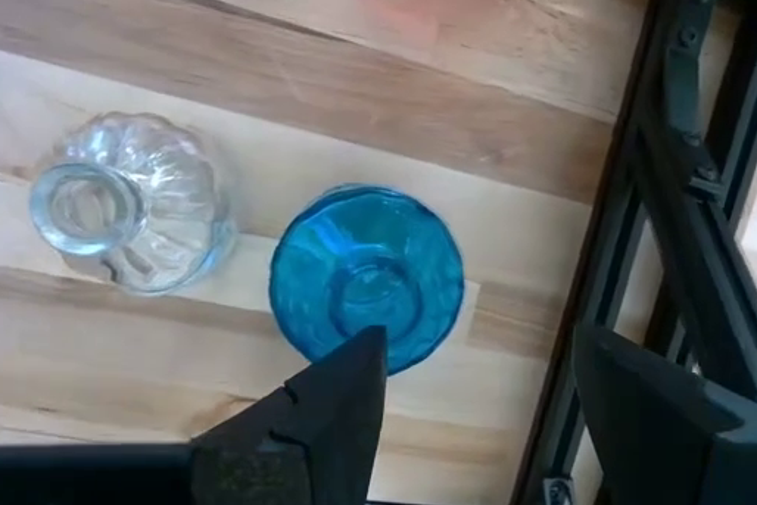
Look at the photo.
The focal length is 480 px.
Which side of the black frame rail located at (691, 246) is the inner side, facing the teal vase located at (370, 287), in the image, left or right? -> left
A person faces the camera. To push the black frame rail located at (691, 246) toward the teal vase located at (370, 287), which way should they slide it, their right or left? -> right
